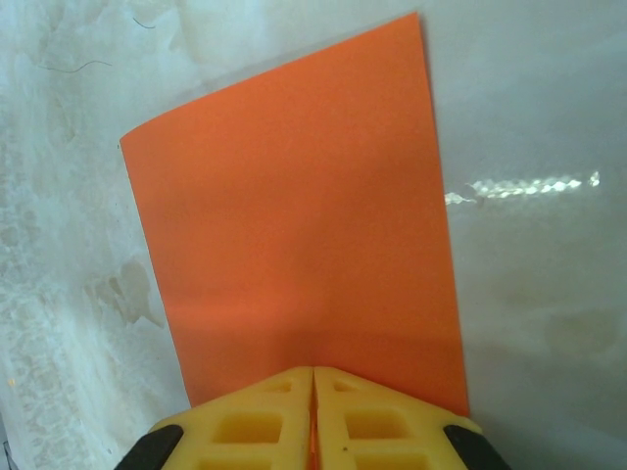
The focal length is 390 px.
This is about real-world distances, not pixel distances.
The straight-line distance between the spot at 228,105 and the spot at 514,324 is 7.9 cm.
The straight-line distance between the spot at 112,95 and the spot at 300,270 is 10.2 cm.
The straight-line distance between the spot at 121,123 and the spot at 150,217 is 3.5 cm.
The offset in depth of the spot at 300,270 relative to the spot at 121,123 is -4.5 cm.
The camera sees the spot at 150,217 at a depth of 13.3 cm.
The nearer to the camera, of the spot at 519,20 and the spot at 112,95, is the spot at 519,20.
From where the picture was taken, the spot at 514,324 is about 6.2 cm away.
